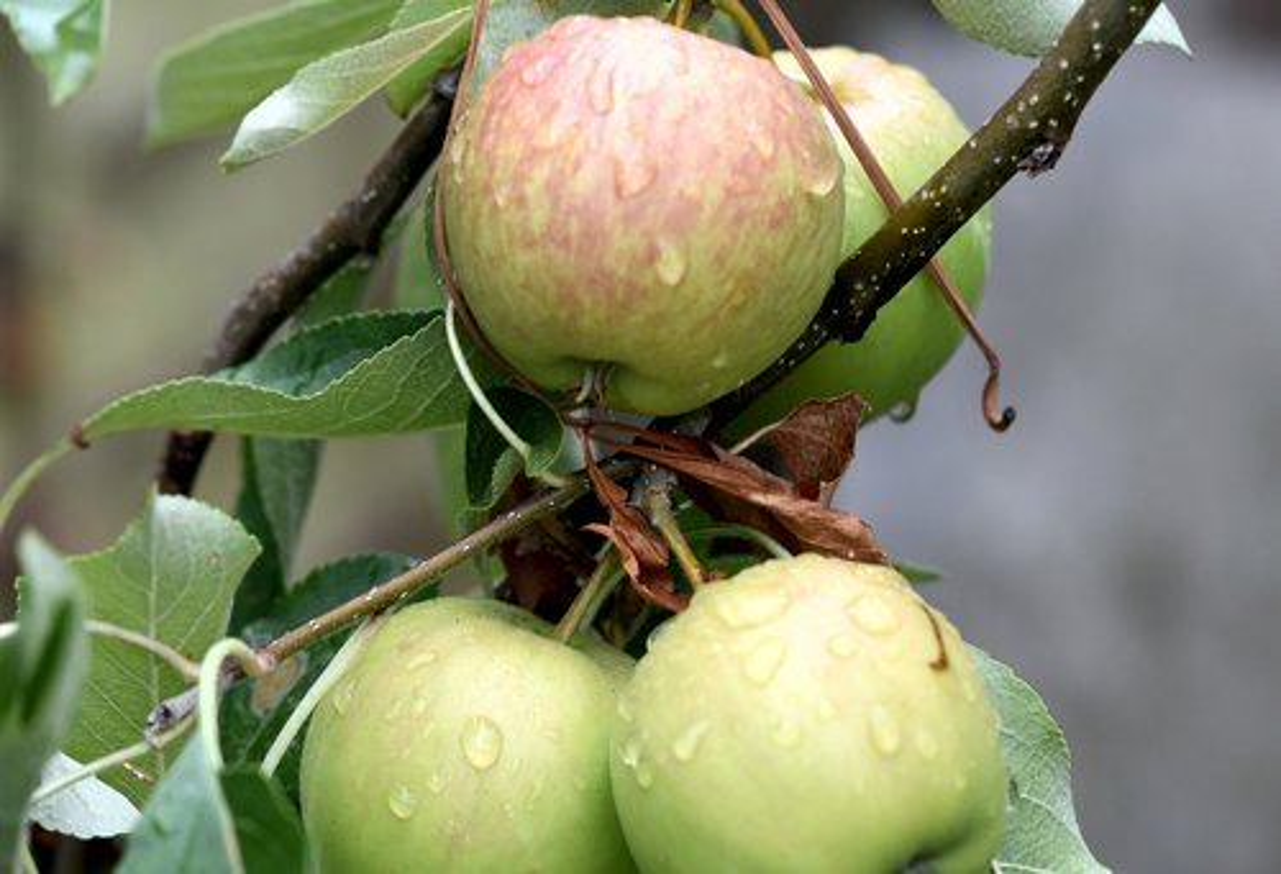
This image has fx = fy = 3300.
Seen from the camera, the green leaf at (313, 385) lies at a depth of 0.638 metres.
Seen from the camera, the apple cluster at (667, 739) lies at a depth of 0.531 metres.
Seen from the camera, the apple at (641, 211) lies at a depth of 0.549 metres.
The overall length of the apple cluster at (667, 739) works out to 0.113 metres.
To grasp the apple at (641, 211), the gripper must open about 0.068 metres.
